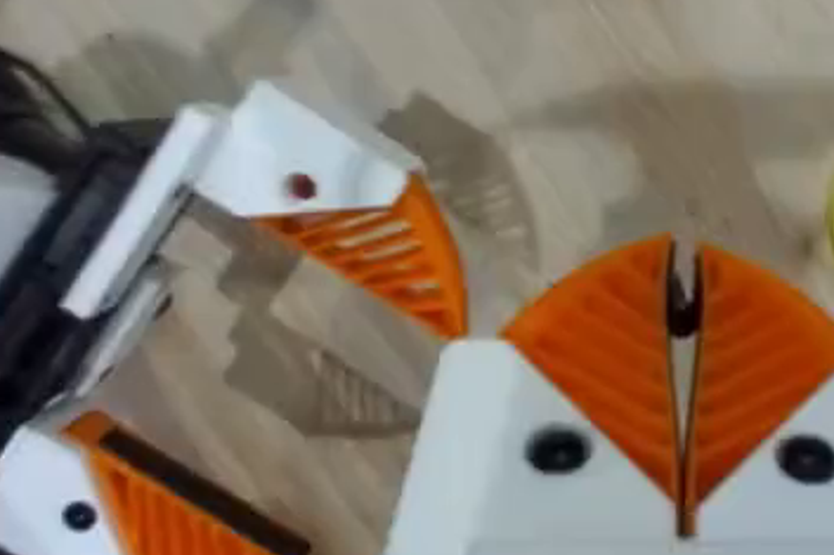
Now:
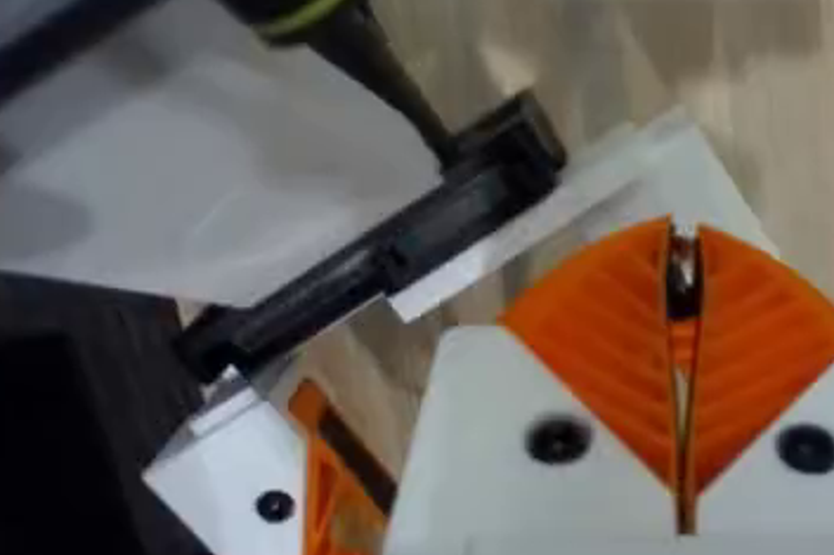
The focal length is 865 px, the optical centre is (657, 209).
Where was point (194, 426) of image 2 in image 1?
out of view
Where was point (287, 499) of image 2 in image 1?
[88, 508]
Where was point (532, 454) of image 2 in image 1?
on the gripper
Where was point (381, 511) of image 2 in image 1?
[179, 499]
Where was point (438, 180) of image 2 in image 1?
[51, 198]
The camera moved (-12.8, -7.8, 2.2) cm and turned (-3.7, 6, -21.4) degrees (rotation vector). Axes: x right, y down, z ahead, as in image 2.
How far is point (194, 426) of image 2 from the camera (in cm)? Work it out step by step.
In image 1: out of view, so can't triangulate
Estimated depth ≈ 22.4 cm
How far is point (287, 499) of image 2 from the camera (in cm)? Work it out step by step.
In image 1: (88, 508)
Lens distortion: small
With the camera's turn undone = (88, 508) rotated by (3.7, -6, 21.4) degrees = (-109, 211)
Parallax in x = -109 - 287 = -396 px
Pixels from centre = -109 - 657 = -766 px
Depth = (focal length · move right - pixels from centre · move ahead) / parallax = (865 · (-12.8) - (-766) · 2.2) / (-396) = (-11072 - (-1685.2)) / (-396) = -9386.8 / (-396) = 23.7 cm
